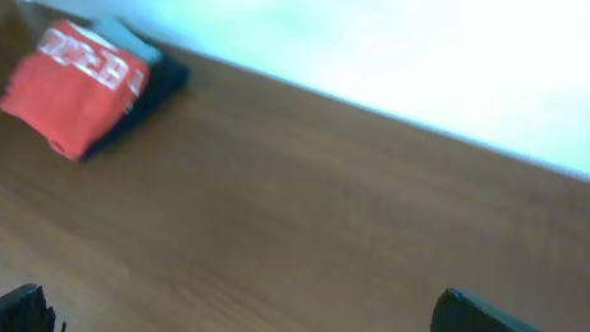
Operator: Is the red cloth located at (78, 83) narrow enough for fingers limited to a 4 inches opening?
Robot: no
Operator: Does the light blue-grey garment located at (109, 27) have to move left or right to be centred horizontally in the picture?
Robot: right
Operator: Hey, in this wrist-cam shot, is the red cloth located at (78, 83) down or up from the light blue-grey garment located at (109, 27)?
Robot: down
